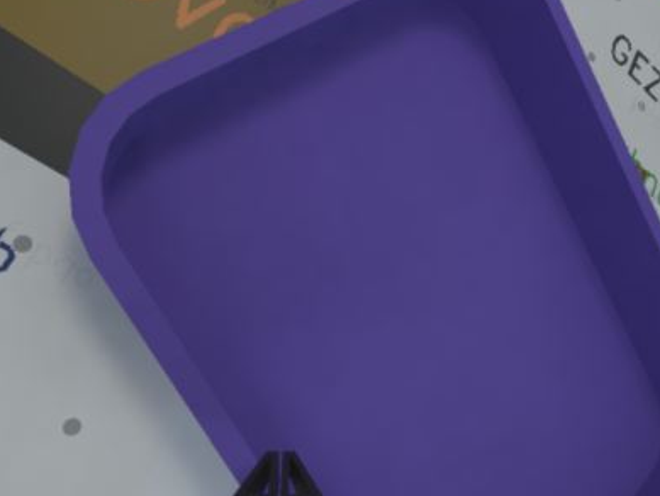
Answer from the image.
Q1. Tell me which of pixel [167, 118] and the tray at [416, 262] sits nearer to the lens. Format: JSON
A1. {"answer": "pixel [167, 118]"}

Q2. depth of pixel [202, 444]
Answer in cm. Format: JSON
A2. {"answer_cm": 16.5}

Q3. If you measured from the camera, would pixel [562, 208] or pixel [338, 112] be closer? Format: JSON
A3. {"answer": "pixel [338, 112]"}

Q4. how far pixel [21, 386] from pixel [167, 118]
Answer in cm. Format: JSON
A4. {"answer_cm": 10.0}

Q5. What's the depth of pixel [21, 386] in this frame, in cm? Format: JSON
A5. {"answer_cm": 14.2}

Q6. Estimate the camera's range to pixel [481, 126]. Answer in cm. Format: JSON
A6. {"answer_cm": 21.7}

